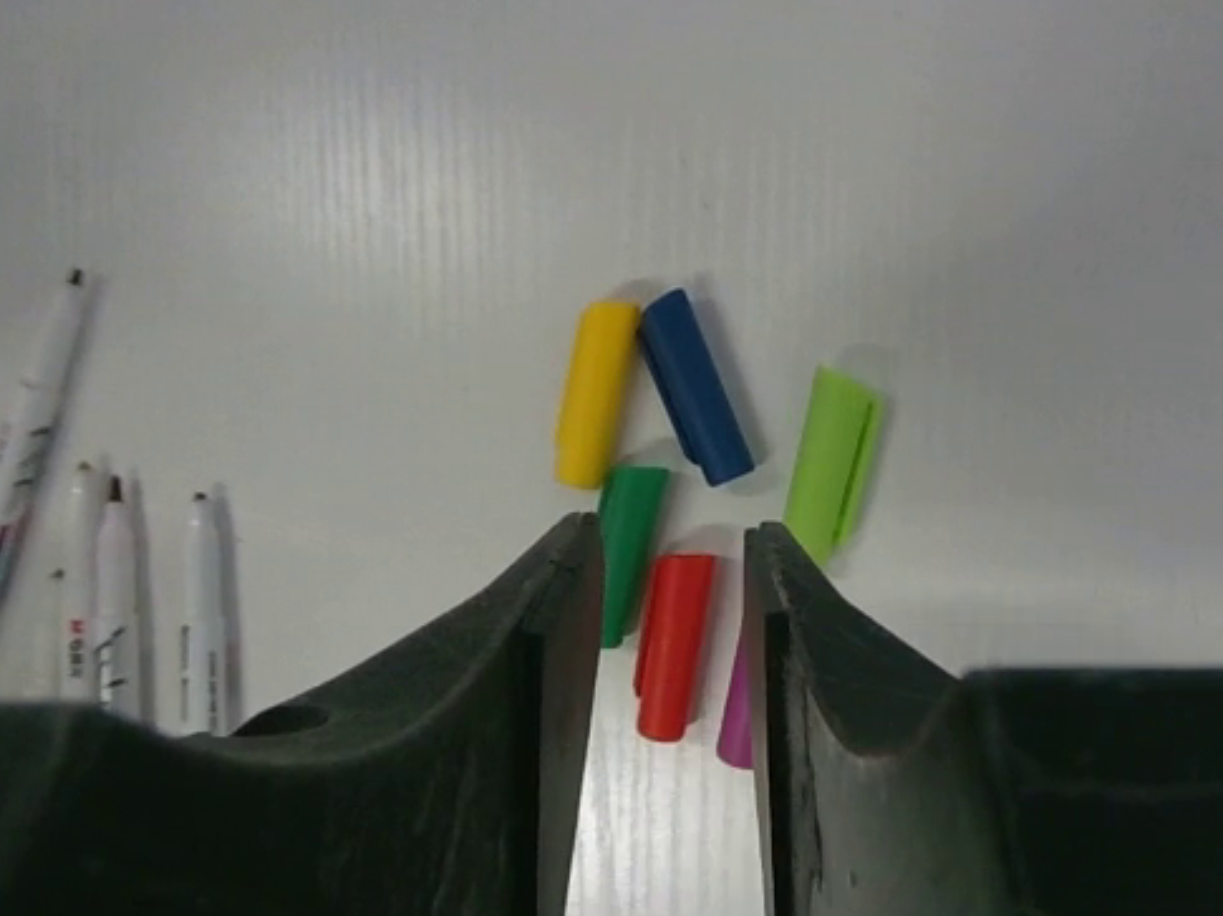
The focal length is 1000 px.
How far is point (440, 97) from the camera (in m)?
0.233
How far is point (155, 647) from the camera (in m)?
0.254
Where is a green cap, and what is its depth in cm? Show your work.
Location: (846, 410)
Edges: (798, 459), (865, 474)
Apparent span = sqrt((865 - 798)^2 + (474 - 459)^2) = 69 px
True span ≈ 1.4 cm
Depth = focal length * true span / apparent span = 1000 * 1.4 / 69 = 20.3 cm
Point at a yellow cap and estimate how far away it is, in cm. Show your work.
Location: (603, 346)
Edges: (576, 484), (612, 301)
Apparent span = sqrt((612 - 576)^2 + (484 - 301)^2) = 187 px
True span ≈ 4.1 cm
Depth = focal length * true span / apparent span = 1000 * 4.1 / 187 = 21.9 cm
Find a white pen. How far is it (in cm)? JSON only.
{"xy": [16, 468], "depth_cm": 26.1}
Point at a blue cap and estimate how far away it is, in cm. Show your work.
Location: (672, 336)
Edges: (656, 302), (726, 480)
Apparent span = sqrt((726 - 656)^2 + (480 - 302)^2) = 191 px
True span ≈ 4.0 cm
Depth = focal length * true span / apparent span = 1000 * 4.0 / 191 = 20.9 cm
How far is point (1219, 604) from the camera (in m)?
0.192
